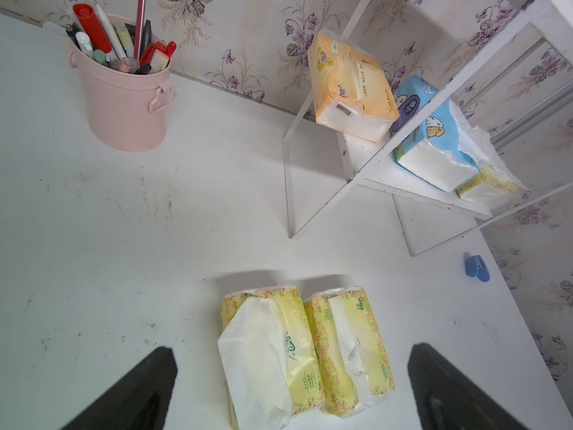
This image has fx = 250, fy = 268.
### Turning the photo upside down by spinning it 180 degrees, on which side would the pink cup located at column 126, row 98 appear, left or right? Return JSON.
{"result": "right"}

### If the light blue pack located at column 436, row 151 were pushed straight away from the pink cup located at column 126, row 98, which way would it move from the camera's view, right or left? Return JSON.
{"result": "right"}

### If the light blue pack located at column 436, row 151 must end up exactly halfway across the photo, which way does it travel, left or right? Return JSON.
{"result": "left"}

